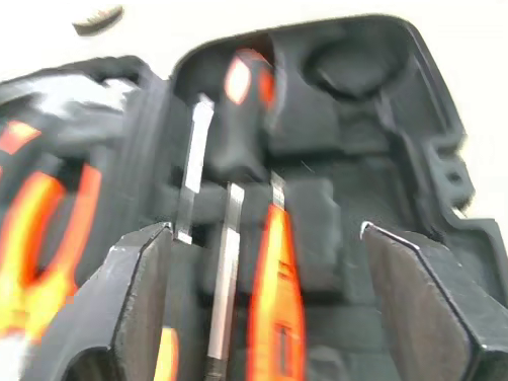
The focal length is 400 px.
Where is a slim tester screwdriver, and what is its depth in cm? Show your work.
Position in the image: (275, 316)
Endpoints: (249, 311), (302, 312)
Size in pixels = sqrt((302 - 249)^2 + (312 - 311)^2) = 53 px
Actual size ≈ 2.0 cm
Depth = focal length * actual size / size in pixels = 400 * 2.0 / 53 = 15.1 cm
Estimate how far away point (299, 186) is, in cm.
17.6
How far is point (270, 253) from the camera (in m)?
0.160
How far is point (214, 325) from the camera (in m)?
0.155
